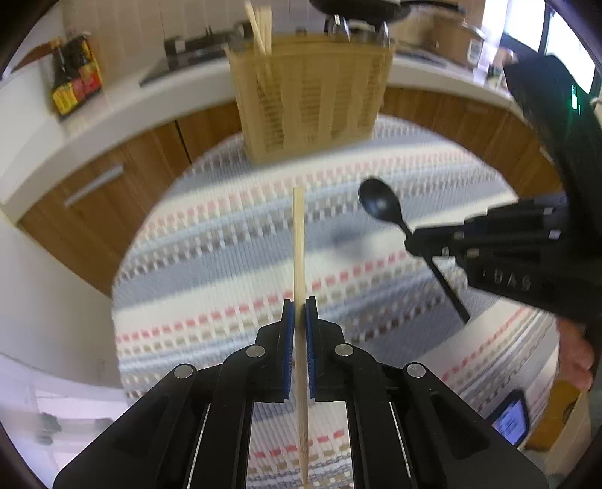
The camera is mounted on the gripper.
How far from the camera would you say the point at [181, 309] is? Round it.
19 cm
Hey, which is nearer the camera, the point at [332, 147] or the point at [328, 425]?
the point at [328, 425]
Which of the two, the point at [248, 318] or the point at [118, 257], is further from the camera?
the point at [118, 257]
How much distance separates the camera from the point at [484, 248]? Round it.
10 cm
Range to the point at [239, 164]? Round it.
28 cm
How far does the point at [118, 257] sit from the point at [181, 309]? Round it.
37 cm
